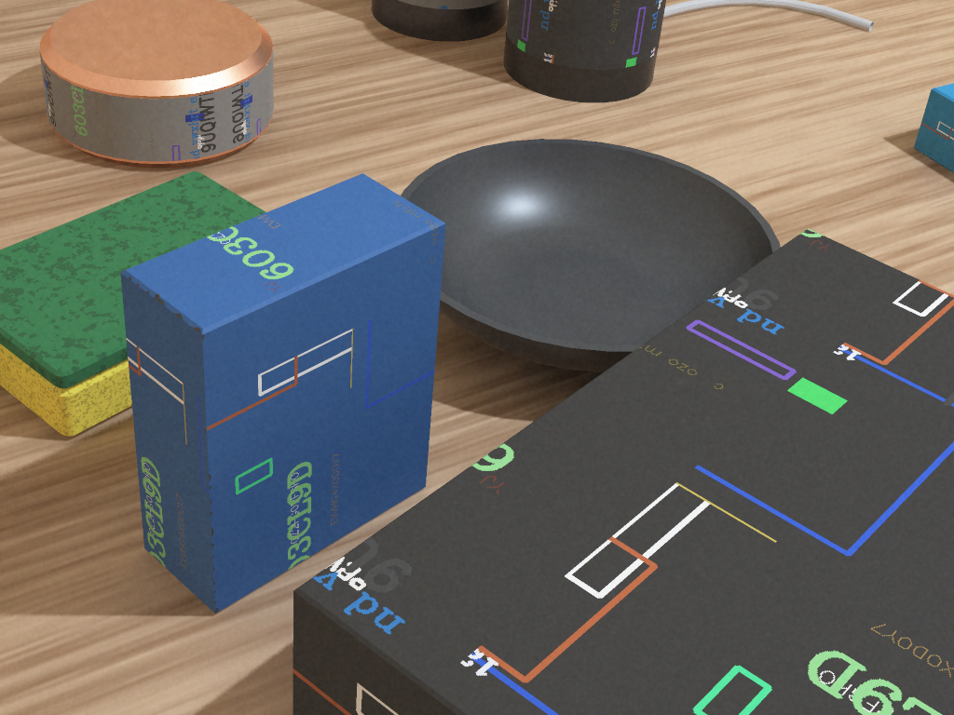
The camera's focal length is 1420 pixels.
Q1. What distance is the can near (157, 80) from the camera at?
A1. 499mm from the camera.

Q2. Tell me how far into the scene the box near (282, 383) sits, measured from the camera.
A2. About 326mm from the camera.

Q3. Checking: how far is the point at (504, 195) from the box near (282, 383)?
A3. Around 188mm.

Q4. Any idea how far the point at (676, 659) is from the can near (157, 80)?
A4. 310mm or so.

Q5. What's the additional depth of the bowl near (582, 246) compared with the point at (676, 659)?
A5. The bowl near (582, 246) is 214mm farther back.

Q6. What depth does the camera see the point at (504, 195) at?
A6. The depth is 494mm.

Q7. Which has the larger distance to the camera, the point at (505, 8) or the point at (506, 497)?
A7. The point at (505, 8).

Q8. The point at (28, 303) — depth?
A8. It's roughly 407mm from the lens.

